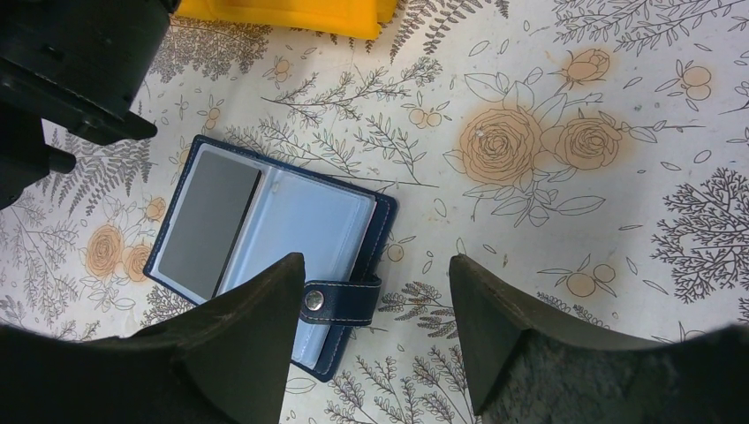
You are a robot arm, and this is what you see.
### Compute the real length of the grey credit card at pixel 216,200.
3 in

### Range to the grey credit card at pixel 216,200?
9 in

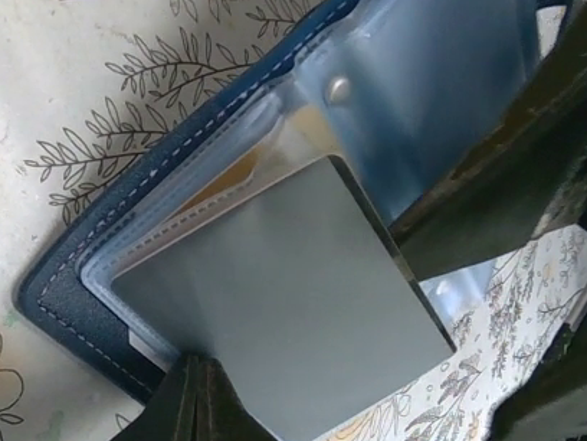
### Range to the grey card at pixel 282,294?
5 in

